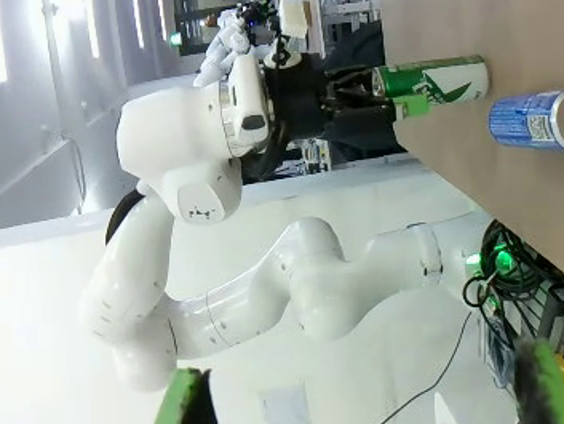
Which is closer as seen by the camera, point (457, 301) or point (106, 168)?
point (457, 301)

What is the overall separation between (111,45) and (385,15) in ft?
14.48

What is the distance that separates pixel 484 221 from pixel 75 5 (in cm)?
412.5

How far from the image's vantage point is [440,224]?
39.09 inches

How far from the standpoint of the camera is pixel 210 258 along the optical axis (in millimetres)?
1919

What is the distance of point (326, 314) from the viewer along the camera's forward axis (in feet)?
2.95

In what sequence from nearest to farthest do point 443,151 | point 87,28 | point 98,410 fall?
point 443,151
point 98,410
point 87,28

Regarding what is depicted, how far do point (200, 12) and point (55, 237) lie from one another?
14.720 ft

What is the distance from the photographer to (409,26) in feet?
2.93

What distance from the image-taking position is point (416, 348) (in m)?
2.21

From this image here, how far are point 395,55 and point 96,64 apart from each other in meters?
4.10

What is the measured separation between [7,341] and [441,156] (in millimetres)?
1872

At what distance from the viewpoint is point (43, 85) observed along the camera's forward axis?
3.61 metres

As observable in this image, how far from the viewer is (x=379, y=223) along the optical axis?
76.02 inches

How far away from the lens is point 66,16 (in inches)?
157.20

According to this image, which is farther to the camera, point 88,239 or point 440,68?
point 88,239

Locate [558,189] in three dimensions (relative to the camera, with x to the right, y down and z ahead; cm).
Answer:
(27.0, -2.2, 52.0)

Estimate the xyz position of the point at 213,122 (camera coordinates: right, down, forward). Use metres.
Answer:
(-0.073, -0.093, 0.596)

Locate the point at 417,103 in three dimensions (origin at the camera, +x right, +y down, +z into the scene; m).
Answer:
(0.145, -0.118, 0.603)

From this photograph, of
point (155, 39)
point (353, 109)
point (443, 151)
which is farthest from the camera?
point (155, 39)

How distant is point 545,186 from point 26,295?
6.321 ft

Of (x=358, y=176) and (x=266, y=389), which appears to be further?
(x=266, y=389)

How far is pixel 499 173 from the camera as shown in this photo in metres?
0.66
